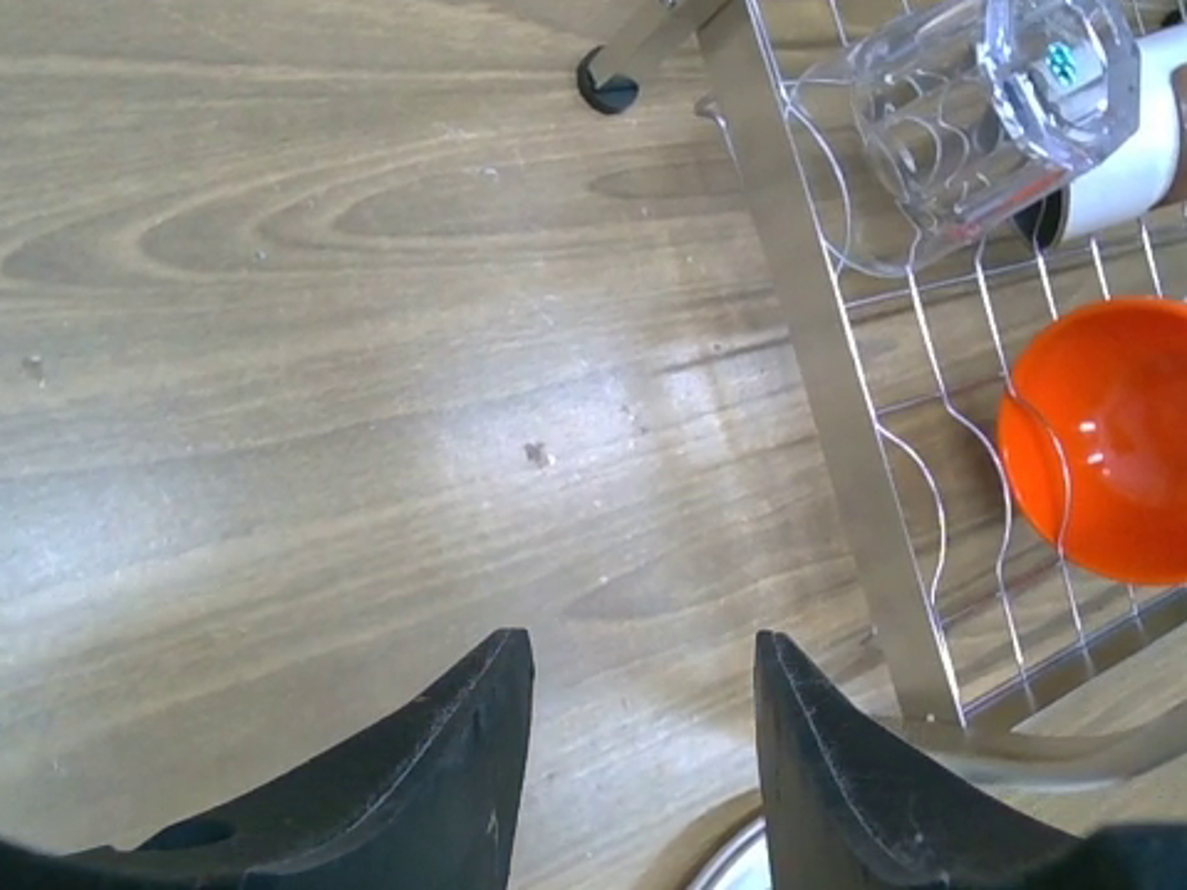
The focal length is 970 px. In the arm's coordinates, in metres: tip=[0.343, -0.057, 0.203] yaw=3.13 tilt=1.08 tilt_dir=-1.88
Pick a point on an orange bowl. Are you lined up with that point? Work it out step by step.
Orange bowl: pixel (1168, 412)
Spot straight below the gripper: (384, 655)
Gap right in the image ≈ 0.268 m
Gap up in the image ≈ 0.092 m
Image right, in the arm's axes = (cos(yaw), sin(yaw)) = (cos(3.13), sin(3.13)) = (-1.000, 0.012)
Image up, in the arm's axes = (-sin(yaw), cos(yaw)) = (-0.012, -1.000)
Move = gap right × image right + gap up × image up = 0.268 × (-1.000, 0.012) + 0.092 × (-0.012, -1.000) = (-0.269, -0.089) m
New position = tip + move = (0.343, -0.057) + (-0.269, -0.089) = (0.074, -0.146) m
Distance to move = √((-0.269)² + (-0.089)²) = 0.283 m
Lined up (within 0.02 m)? 0.283 ≥ 0.02, so no
